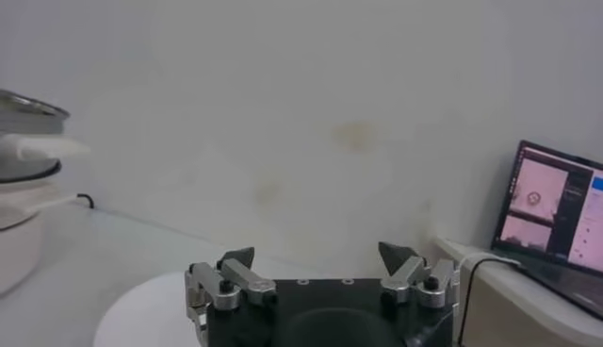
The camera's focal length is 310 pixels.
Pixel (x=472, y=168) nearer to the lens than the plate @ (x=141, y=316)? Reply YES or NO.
NO

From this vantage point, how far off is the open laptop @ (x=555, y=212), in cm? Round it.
The camera is 68 centimetres from the open laptop @ (x=555, y=212).

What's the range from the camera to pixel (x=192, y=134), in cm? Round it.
Approximately 67 centimetres.

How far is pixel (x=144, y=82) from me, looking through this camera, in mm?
It's roughly 665 millimetres from the lens.

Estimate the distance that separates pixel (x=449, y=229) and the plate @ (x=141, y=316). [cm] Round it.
About 64 centimetres apart.

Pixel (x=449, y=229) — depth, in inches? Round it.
It's about 28 inches away.

